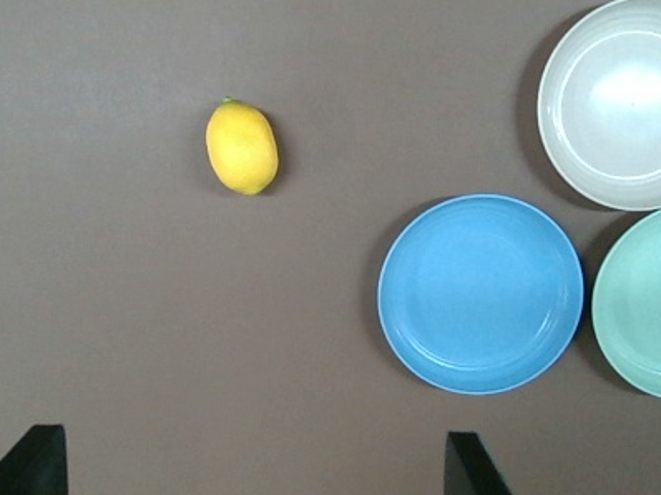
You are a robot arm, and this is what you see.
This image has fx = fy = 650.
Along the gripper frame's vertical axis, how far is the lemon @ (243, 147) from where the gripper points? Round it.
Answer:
Go 0.09 m up.
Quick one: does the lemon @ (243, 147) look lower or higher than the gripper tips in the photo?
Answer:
The lemon @ (243, 147) is higher in the photo.
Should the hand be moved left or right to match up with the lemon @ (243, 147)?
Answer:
Left, as far as I can tell.
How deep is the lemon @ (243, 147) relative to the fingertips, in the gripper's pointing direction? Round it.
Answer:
It's 0.42 m.
